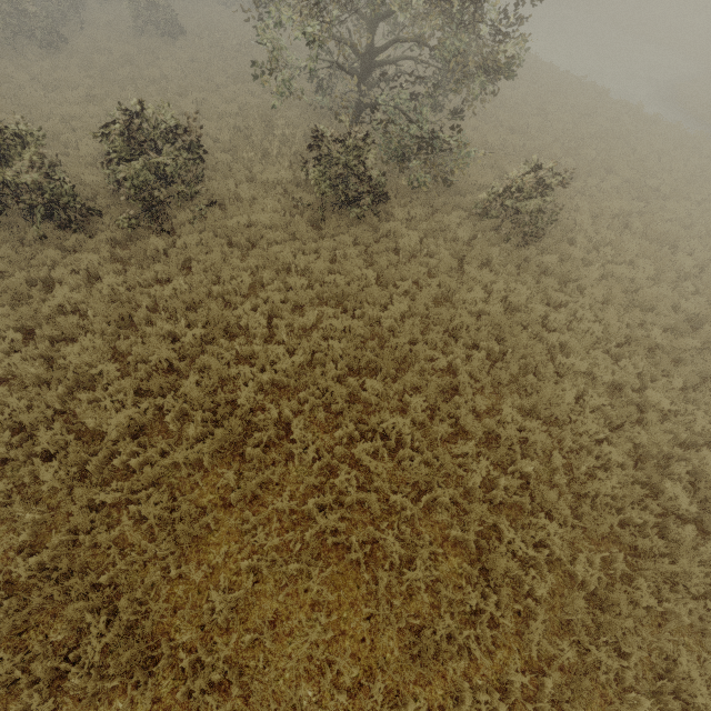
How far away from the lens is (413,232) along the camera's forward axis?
1094cm

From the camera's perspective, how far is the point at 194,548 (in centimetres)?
591

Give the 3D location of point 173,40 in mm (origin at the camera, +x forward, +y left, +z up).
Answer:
(21328, 10897, 18895)

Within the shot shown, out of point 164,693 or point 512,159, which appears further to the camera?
point 512,159

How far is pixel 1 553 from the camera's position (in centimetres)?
560

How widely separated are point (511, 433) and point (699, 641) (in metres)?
4.24

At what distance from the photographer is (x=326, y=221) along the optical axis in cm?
1087

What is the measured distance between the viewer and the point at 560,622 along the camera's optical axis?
19.1 ft

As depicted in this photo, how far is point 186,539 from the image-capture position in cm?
576

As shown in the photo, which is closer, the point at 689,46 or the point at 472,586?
the point at 472,586

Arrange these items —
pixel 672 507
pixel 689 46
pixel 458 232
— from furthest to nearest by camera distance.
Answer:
pixel 689 46 → pixel 458 232 → pixel 672 507

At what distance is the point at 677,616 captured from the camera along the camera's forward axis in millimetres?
5961

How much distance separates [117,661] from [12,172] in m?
10.1

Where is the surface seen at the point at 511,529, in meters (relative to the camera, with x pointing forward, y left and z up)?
(6.06, -2.66, -2.96)

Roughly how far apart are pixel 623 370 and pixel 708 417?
5.88ft

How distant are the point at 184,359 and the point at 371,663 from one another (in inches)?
265

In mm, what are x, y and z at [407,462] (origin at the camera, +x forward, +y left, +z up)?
(6883, -1000, -2076)

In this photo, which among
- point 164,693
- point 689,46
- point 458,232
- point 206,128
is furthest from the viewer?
point 689,46

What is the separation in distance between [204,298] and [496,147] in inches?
591

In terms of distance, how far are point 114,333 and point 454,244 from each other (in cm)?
971

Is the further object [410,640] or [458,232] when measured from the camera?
[458,232]

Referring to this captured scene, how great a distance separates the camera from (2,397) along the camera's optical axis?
696cm

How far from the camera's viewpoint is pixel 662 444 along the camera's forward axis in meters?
7.58
